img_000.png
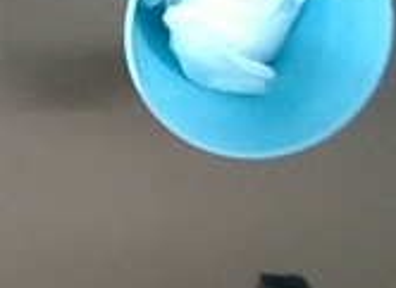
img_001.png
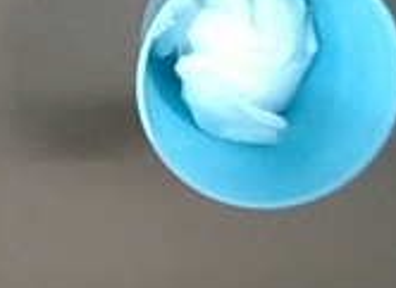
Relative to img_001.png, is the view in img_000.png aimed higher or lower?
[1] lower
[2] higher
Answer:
1
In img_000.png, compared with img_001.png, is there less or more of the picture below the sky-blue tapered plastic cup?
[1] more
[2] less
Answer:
1
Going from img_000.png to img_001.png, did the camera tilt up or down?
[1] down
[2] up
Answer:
2
